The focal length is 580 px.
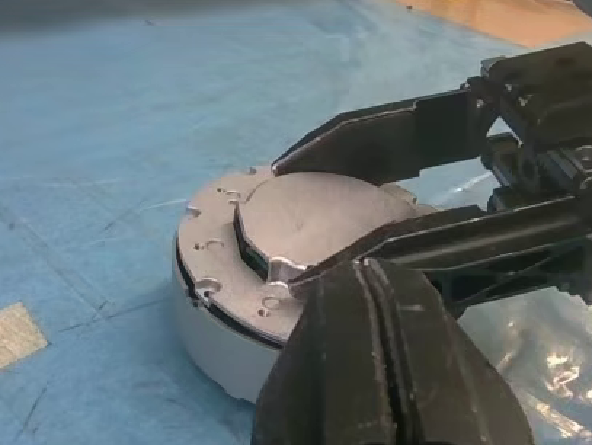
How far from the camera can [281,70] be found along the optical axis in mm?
434

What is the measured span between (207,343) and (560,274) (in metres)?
0.095

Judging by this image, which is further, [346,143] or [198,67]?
[198,67]

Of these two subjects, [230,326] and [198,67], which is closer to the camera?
[230,326]

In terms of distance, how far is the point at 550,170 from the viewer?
146 millimetres

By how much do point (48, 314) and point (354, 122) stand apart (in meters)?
0.119

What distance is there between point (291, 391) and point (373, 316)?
0.052 ft

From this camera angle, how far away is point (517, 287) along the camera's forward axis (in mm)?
144

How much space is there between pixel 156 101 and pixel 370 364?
0.311 m

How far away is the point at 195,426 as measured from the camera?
16.0cm

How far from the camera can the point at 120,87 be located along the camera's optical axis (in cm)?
35.9

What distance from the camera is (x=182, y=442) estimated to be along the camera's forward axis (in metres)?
0.154

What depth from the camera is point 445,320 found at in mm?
76

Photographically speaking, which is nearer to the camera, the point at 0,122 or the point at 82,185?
the point at 82,185

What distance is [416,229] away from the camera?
136 mm

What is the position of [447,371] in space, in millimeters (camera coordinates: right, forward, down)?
(18, 67, 18)

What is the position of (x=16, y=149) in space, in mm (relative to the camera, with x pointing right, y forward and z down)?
(-134, 277, -35)
